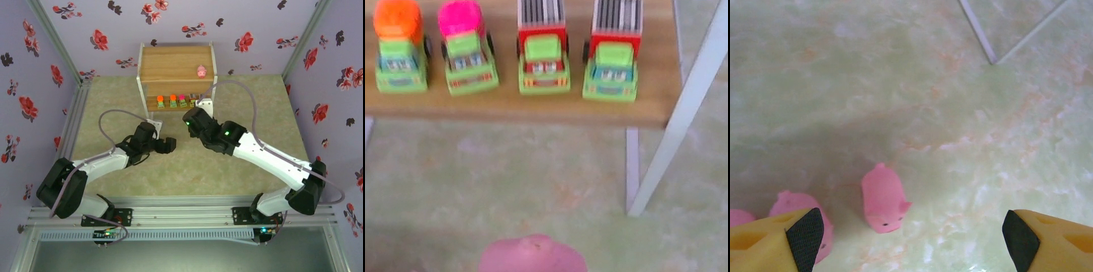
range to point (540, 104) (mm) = 233
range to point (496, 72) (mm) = 235
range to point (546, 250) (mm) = 82
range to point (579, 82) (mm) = 240
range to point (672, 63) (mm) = 246
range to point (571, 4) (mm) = 275
